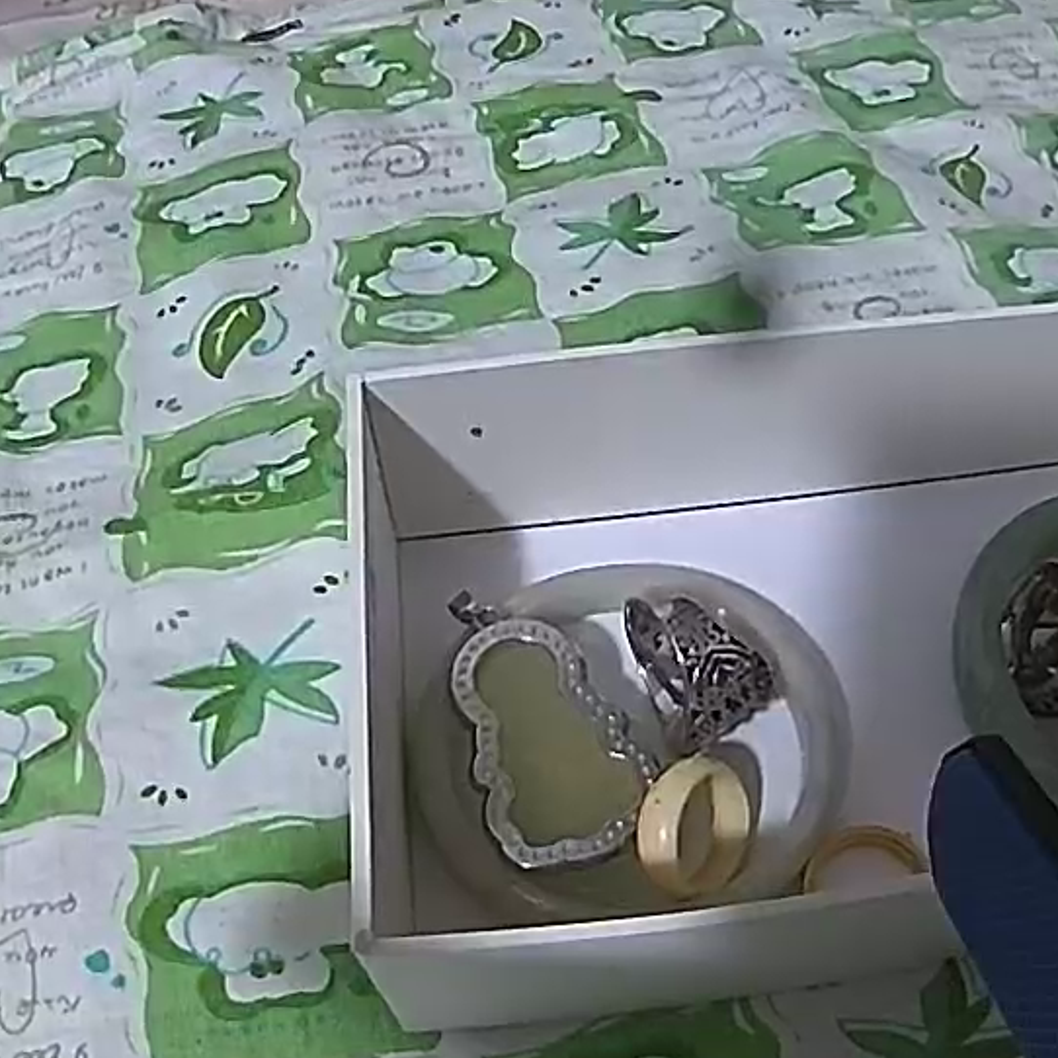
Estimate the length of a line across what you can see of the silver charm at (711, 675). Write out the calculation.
True size ≈ 2.4 cm
Edges: (677, 595), (734, 730)
Size in the image = √((734 - 677)² + (730 - 595)²) = 147 px
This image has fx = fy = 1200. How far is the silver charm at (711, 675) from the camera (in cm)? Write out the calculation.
Distance = focal length × true size / size in the image = 1200 × 2.4 / 147 = 19.6 cm
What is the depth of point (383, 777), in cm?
15.9
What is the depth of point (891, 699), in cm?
19.1
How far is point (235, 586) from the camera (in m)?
0.218
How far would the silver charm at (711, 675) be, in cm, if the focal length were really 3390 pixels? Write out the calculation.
Distance = focal length × true size / size in the image = 3390 × 2.4 / 147 = 55.3 cm
